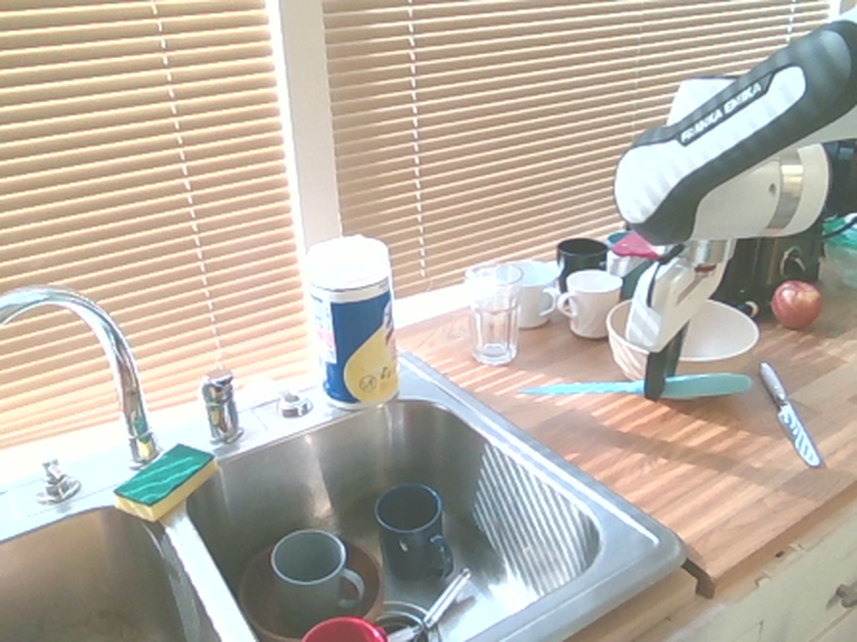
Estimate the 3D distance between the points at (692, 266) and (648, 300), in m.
0.076
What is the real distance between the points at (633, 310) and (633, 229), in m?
0.119
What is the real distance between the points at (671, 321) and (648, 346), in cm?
3.7
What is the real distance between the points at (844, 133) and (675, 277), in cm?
25.6
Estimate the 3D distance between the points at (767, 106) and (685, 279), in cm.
26.5
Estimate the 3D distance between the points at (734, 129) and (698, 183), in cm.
5.2
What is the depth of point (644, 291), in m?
0.734
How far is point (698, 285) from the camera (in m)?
0.802
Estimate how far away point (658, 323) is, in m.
0.731
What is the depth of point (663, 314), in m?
0.728
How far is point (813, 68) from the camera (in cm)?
47.8
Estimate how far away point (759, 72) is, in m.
0.518
